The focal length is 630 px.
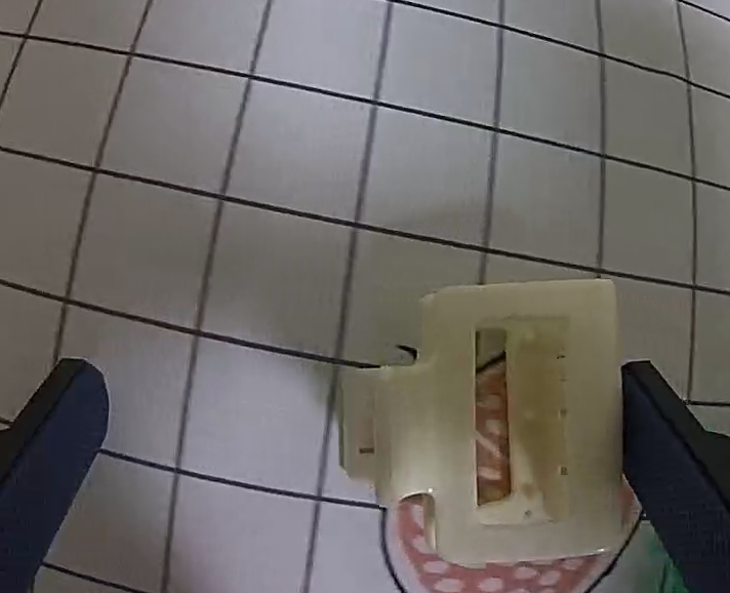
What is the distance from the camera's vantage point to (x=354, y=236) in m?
0.135

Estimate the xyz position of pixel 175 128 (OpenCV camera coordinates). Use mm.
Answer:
(-42, -36, 132)

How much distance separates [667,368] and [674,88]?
0.077m

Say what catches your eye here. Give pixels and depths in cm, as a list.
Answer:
- cream hair clip (510, 410): 10.7 cm
- table (253, 62): 13.6 cm

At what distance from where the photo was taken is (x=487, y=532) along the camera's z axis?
104 millimetres

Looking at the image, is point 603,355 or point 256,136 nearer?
point 603,355

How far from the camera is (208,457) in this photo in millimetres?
125

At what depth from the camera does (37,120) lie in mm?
127

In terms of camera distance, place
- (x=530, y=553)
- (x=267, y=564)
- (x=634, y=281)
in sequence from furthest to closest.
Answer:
(x=634, y=281)
(x=267, y=564)
(x=530, y=553)

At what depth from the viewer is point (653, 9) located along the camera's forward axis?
0.515ft

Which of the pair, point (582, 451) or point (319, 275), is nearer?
point (582, 451)

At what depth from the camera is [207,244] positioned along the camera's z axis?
5.13 inches

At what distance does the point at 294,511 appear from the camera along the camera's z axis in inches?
4.98

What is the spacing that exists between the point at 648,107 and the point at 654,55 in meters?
0.018

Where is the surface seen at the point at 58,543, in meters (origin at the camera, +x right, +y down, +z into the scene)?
(-0.064, 0.056, 0.117)

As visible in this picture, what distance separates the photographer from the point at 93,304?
125 mm

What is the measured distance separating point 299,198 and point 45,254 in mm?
58

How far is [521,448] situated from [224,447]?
5.9 centimetres
